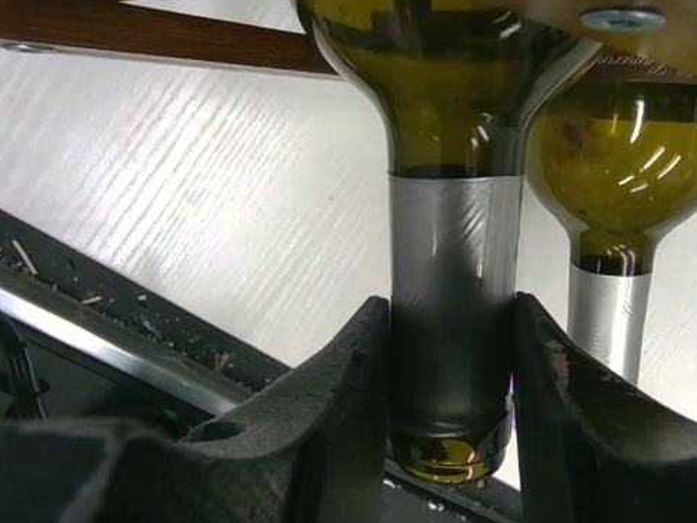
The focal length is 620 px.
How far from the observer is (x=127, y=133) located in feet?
0.880

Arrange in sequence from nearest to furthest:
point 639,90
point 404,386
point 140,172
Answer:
point 404,386 < point 639,90 < point 140,172

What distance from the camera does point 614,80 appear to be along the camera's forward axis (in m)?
0.164

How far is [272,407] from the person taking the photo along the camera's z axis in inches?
3.42

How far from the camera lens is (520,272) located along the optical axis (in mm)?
290

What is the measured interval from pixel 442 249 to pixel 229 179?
0.176m

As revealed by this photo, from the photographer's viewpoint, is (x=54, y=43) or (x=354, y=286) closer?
(x=54, y=43)

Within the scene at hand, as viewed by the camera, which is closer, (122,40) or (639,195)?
(122,40)

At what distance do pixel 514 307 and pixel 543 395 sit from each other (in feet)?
0.131

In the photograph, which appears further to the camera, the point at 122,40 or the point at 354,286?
the point at 354,286

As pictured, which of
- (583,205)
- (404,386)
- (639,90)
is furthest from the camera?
(583,205)

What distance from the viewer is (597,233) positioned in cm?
18.8

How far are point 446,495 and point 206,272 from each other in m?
0.162

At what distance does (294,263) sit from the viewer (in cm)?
28.4

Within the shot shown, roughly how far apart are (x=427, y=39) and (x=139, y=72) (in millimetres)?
193

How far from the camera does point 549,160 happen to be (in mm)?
185

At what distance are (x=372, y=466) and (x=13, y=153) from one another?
0.730 feet

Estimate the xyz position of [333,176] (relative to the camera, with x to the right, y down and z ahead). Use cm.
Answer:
(-0.5, -3.8, 27.6)

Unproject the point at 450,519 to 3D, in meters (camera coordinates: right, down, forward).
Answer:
(0.053, 0.131, 0.316)

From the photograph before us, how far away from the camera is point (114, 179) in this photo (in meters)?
0.273

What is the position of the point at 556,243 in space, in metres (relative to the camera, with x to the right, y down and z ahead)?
(0.101, -0.008, 0.288)

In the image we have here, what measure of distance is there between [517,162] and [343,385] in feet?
0.176

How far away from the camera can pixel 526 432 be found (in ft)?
0.367
